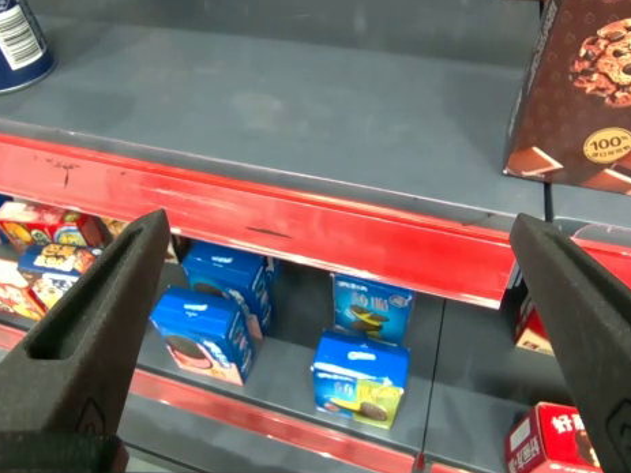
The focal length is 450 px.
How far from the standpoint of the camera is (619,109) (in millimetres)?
184

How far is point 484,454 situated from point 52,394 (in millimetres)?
552

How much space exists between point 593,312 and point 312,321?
0.555m

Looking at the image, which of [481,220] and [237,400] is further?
[237,400]

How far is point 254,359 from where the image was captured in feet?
1.959

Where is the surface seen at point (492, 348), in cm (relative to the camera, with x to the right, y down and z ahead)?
(23.4, 14.8, 59.0)

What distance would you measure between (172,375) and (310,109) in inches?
17.18

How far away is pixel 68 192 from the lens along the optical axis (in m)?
0.282

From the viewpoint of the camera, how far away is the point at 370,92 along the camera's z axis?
0.289m

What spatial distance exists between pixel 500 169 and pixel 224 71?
7.80 inches

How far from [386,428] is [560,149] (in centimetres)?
42.5

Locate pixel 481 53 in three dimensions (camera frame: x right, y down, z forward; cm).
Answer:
(11.8, -13.0, 31.7)

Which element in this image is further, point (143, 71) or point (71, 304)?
point (143, 71)

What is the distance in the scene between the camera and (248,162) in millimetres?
247

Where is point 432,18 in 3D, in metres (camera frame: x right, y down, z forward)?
(0.093, -0.174, 0.356)

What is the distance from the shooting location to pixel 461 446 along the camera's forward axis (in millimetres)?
519

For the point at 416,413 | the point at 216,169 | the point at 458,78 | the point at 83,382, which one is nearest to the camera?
the point at 83,382

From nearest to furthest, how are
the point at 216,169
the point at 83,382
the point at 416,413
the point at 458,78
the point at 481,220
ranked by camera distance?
the point at 83,382 < the point at 481,220 < the point at 216,169 < the point at 458,78 < the point at 416,413

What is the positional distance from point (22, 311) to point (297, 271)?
15.95 inches

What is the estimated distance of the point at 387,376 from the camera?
449mm

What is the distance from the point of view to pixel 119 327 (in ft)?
0.289

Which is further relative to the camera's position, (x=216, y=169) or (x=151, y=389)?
(x=151, y=389)

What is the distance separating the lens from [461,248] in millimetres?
215
